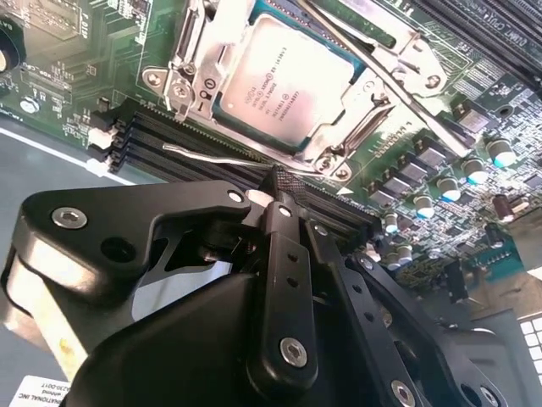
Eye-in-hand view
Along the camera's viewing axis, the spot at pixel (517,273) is 18 centimeters out.
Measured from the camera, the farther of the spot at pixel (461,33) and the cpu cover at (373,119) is the cpu cover at (373,119).
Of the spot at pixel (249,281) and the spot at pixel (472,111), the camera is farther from the spot at pixel (472,111).
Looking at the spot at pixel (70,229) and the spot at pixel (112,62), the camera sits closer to the spot at pixel (70,229).
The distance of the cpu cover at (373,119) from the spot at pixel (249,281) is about 9 centimeters.
